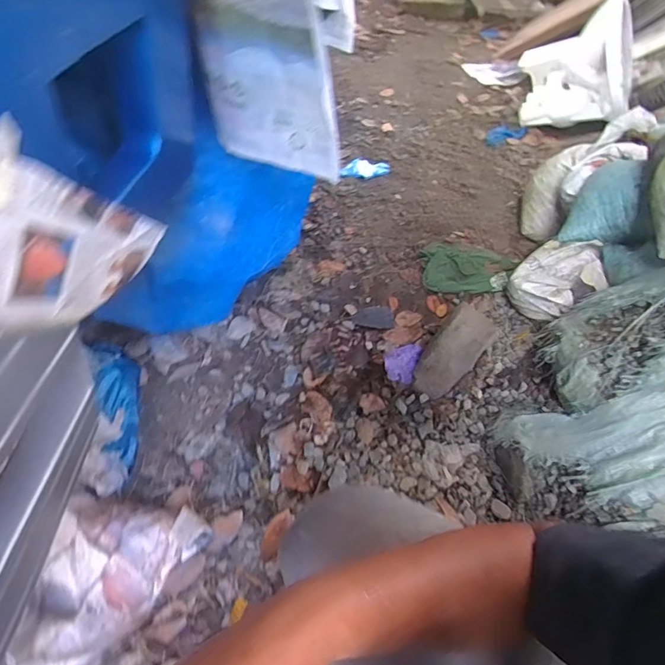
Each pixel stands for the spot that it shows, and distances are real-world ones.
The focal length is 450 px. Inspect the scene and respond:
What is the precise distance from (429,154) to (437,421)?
1.240 meters

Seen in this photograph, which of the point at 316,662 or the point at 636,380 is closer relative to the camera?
the point at 316,662

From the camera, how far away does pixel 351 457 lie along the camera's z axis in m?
0.976

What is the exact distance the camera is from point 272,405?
1.066 m

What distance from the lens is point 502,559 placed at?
0.348 meters

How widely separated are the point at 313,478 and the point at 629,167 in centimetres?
110.1

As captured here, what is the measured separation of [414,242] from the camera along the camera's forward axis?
1.447m

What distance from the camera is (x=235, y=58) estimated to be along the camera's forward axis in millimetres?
535

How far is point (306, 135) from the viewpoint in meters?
0.581

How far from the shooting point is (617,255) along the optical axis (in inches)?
44.43

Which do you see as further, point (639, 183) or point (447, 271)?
point (447, 271)

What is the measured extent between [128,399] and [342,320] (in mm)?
565

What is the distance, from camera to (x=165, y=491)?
3.017ft

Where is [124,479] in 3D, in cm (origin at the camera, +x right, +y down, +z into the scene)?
(-43.4, 30.8, 93.8)

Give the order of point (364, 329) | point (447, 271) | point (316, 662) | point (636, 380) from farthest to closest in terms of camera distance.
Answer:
1. point (447, 271)
2. point (364, 329)
3. point (636, 380)
4. point (316, 662)

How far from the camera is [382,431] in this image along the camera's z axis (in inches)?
39.88

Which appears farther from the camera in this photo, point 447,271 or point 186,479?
point 447,271

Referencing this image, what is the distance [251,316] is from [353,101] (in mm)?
1398

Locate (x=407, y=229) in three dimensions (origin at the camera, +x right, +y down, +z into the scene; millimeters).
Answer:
(248, -340, 1482)

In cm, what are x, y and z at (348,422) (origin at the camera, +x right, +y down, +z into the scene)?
(3.7, 20.6, 102.4)

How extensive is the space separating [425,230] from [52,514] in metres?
1.307

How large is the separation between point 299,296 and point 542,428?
0.688 m

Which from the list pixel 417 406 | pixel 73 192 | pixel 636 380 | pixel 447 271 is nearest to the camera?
pixel 73 192
